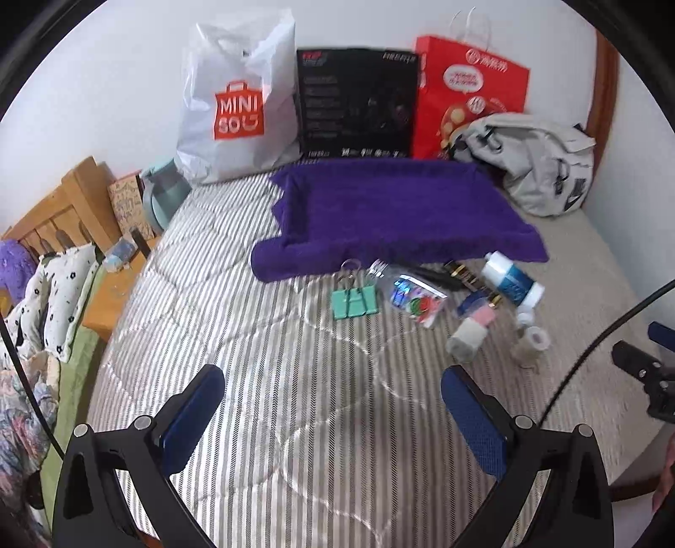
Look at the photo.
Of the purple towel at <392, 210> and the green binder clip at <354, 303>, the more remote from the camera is the purple towel.
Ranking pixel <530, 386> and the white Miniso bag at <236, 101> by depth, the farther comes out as the white Miniso bag at <236, 101>.
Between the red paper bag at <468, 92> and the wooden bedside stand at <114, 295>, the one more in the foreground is the red paper bag.
